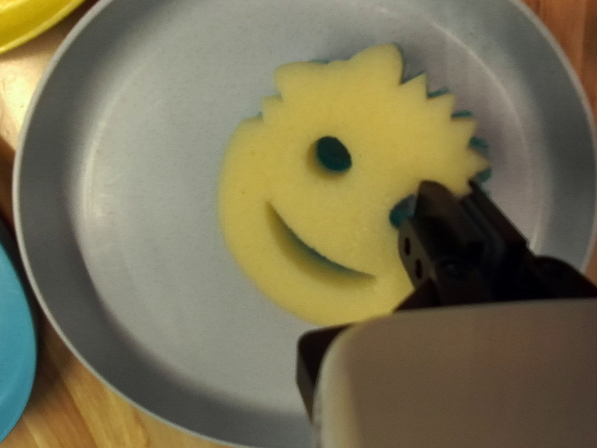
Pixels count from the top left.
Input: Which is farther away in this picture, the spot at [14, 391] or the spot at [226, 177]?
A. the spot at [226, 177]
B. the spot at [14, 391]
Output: B.
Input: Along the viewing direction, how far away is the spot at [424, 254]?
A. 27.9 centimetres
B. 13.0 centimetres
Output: B.
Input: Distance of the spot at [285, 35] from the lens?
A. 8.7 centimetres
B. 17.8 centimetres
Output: B.
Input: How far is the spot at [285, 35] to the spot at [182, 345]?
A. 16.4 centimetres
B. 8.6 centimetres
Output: A.
